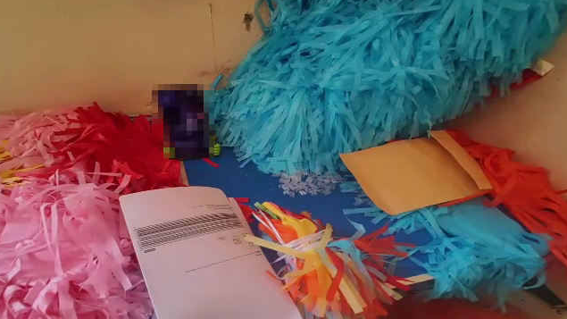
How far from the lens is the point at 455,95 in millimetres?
546

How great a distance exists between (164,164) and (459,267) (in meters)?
0.483

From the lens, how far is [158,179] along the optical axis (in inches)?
16.88

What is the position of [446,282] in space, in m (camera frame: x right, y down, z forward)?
(0.217, 0.220, 0.377)

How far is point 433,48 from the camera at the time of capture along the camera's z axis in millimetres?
480

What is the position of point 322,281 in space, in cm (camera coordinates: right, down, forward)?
(4.5, 18.3, 30.0)

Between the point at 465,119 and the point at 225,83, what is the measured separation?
49.1cm

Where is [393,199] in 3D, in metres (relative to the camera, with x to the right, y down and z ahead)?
(0.176, 0.090, 0.477)

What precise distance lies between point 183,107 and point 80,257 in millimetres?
352

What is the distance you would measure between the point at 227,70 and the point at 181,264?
1.756ft

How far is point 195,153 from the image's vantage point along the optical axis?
0.506 meters

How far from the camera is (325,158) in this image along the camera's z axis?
557 mm

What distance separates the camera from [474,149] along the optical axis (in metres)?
0.579

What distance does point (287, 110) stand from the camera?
51.6 centimetres

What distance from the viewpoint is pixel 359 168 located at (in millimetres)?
519

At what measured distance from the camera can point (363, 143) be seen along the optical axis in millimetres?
556

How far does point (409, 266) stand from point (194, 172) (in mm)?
398

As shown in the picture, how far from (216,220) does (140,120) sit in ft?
1.415
